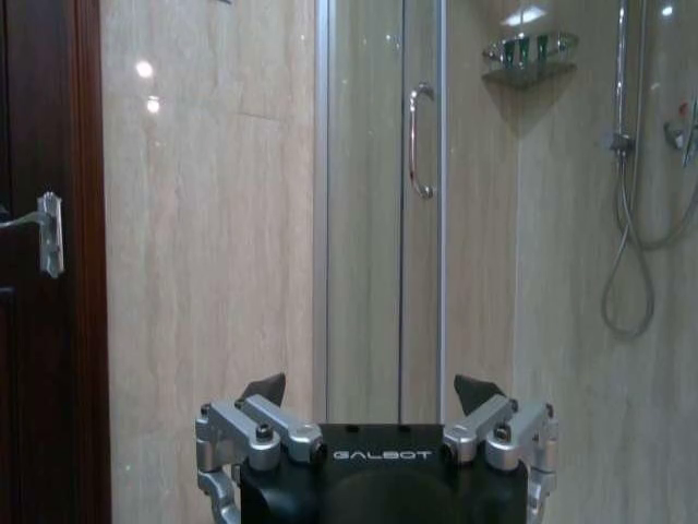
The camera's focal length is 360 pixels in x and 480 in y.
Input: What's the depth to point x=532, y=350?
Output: About 53.1 inches.
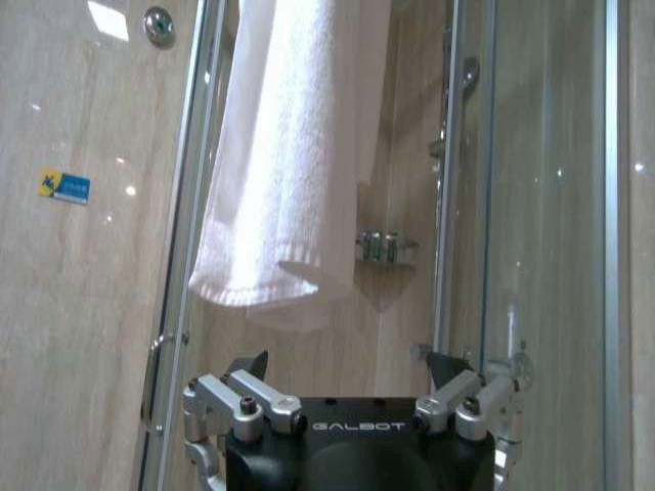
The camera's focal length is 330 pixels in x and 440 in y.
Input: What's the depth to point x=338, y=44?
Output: About 15.4 inches.
